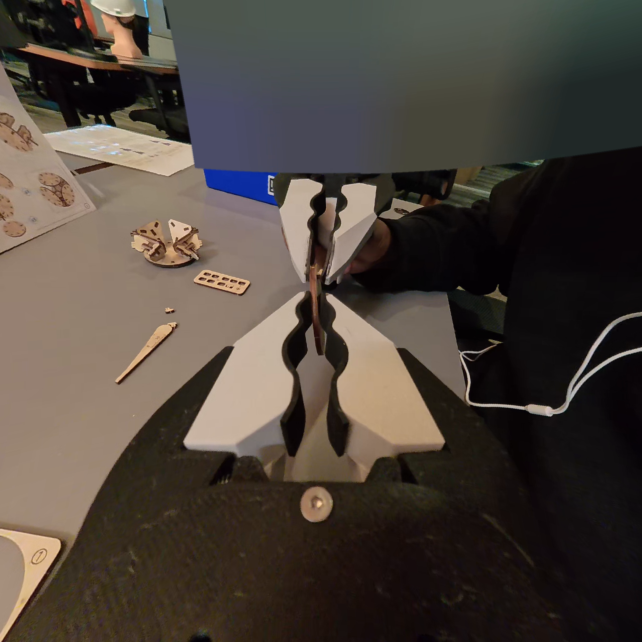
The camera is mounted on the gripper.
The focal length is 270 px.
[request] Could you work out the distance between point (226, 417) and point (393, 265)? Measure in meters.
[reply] Approx. 0.28 m.
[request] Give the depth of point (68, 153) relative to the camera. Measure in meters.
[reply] Approx. 0.47 m.
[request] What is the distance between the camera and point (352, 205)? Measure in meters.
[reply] Approx. 0.18 m.
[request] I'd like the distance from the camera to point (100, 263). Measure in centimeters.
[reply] Approx. 28 cm.
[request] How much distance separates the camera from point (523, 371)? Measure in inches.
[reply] Approx. 8 in.
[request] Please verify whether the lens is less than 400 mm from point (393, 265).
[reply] Yep.
